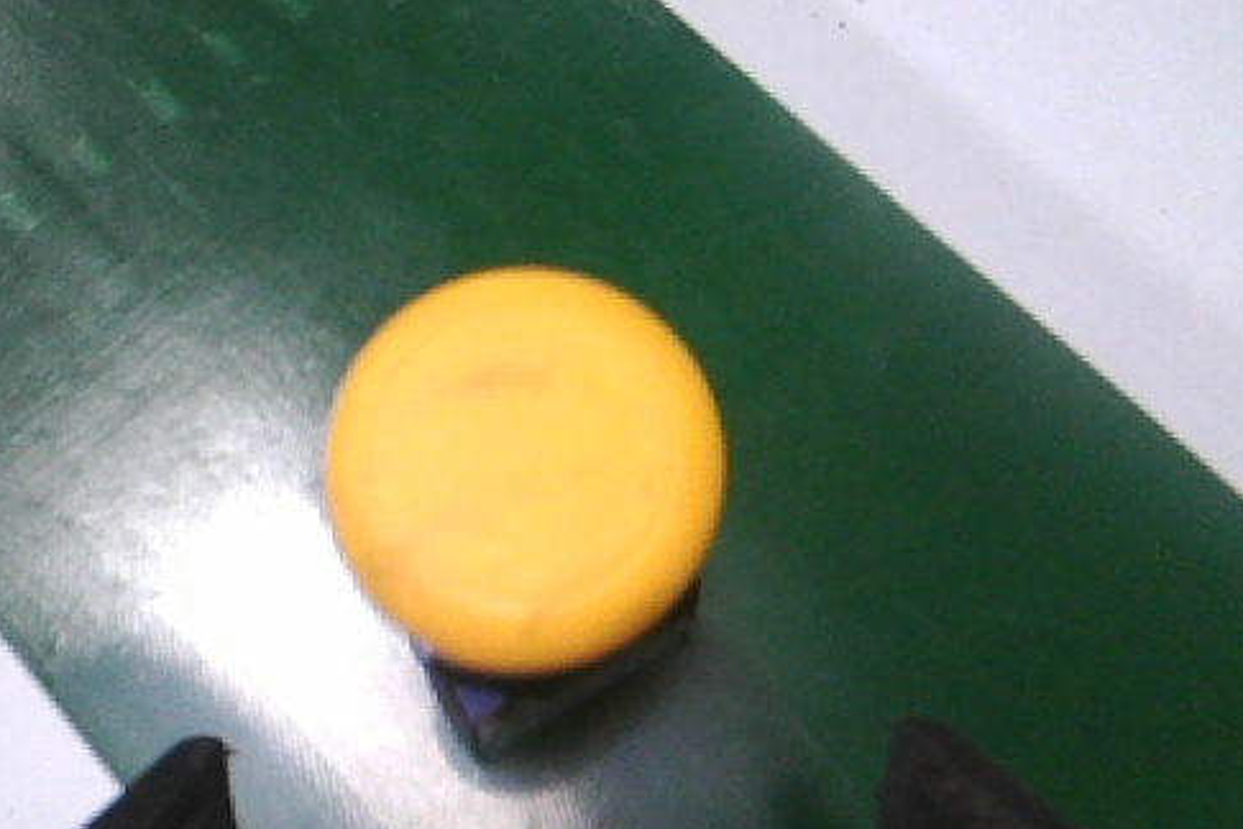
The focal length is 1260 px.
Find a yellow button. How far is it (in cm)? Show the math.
Position in the image: (525, 464)
Edges: (362, 584), (707, 378)
Size in the image = √((707 − 362)² + (584 − 378)²) = 402 px
Actual size ≈ 4.0 cm
Depth = focal length × actual size / size in the image = 1260 × 4.0 / 402 = 12.5 cm
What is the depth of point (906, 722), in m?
0.12
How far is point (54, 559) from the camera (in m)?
0.19
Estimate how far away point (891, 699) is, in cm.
18.4
